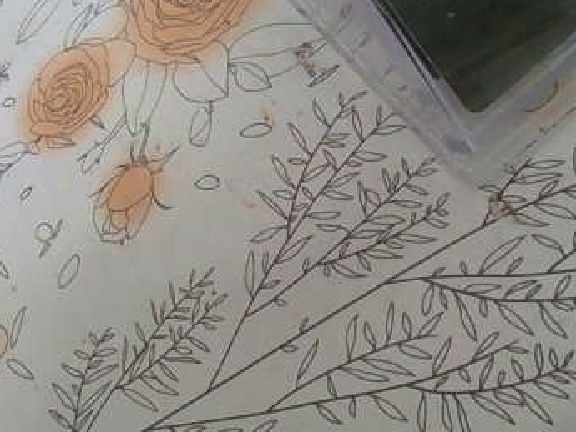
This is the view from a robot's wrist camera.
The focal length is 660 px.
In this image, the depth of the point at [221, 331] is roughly 135 millimeters.
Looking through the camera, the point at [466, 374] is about 112 millimeters away.
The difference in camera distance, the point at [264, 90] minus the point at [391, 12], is 44 millimeters.
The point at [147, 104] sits 162 millimeters from the camera.
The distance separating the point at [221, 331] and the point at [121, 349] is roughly 25 millimeters.
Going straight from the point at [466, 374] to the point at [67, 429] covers 87 millimeters.
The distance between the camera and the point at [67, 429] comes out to 143 millimeters.
